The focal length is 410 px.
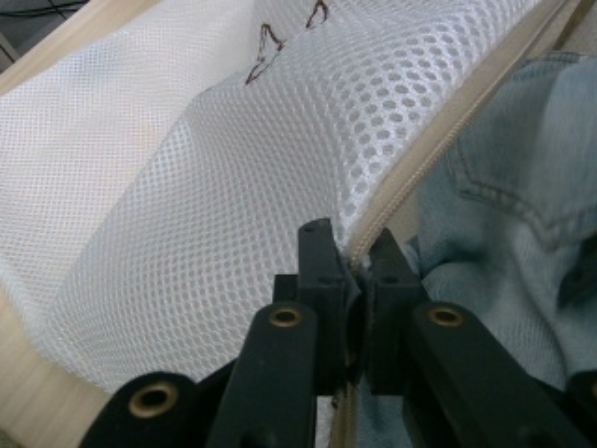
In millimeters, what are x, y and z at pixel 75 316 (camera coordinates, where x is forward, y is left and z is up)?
(224, 122, -51)

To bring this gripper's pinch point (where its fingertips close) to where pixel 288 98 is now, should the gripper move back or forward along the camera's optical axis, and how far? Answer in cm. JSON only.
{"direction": "forward", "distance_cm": 5.2}

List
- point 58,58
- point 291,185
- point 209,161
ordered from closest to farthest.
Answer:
point 291,185, point 209,161, point 58,58

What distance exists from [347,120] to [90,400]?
20.1cm

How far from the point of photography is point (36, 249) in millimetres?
267

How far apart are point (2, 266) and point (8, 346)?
56mm

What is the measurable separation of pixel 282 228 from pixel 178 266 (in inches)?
2.31

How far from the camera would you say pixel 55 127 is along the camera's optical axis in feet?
1.05

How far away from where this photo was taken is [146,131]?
31.0 cm

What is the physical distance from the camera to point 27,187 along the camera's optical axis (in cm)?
29.4

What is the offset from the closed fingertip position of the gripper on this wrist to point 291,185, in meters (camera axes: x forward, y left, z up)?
(0.036, 0.015, 0.022)

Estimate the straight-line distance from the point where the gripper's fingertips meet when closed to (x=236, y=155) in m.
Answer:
0.09

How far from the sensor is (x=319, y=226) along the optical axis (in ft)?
0.34

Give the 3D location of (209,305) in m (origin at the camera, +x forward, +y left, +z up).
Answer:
(0.164, 0.036, -0.033)

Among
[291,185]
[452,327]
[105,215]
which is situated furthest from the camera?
[105,215]

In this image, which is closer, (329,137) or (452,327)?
(452,327)

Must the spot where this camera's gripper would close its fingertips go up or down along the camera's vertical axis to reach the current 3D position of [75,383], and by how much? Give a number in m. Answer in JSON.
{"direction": "down", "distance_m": 0.080}

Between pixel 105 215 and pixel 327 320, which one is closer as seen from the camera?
pixel 327 320

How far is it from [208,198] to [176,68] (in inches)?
8.10

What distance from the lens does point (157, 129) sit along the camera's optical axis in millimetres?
310

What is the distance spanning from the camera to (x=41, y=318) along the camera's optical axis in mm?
240

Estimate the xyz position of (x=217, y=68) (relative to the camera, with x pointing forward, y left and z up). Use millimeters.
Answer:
(337, 67, 129)

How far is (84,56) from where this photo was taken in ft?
1.18

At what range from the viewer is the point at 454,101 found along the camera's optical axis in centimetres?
10.9

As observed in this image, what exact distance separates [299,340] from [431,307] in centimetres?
2.5

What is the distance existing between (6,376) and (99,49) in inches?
10.88
